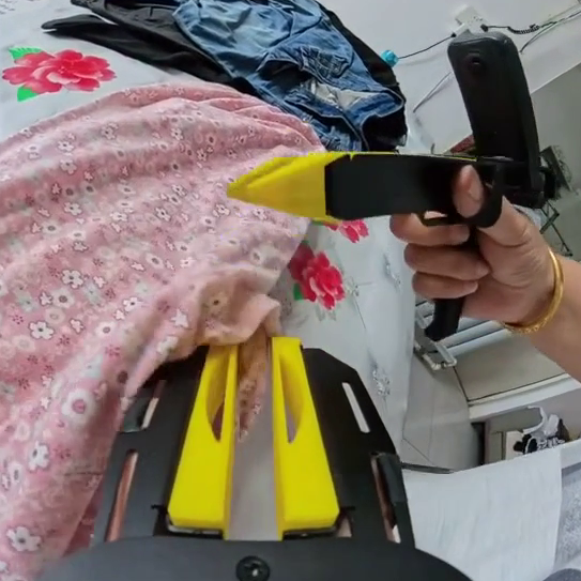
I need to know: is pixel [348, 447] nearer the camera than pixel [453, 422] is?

Yes.

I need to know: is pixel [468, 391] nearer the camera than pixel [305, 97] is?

No.

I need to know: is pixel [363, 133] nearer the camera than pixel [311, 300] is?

No.

